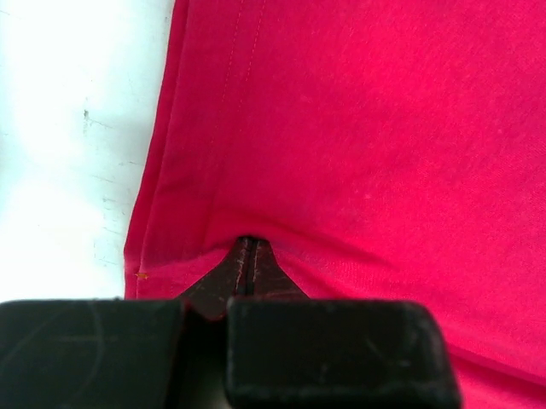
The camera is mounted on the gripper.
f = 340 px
How far away from the viewer does point (216, 139) sit? (in cm) 12.4
How far away from the viewer does point (102, 211) sit? (in cm) 14.7
How far away from the viewer does point (300, 206) sit? (in cm) 13.2
How far away from the viewer does point (407, 188) sit? (in cm) 12.7
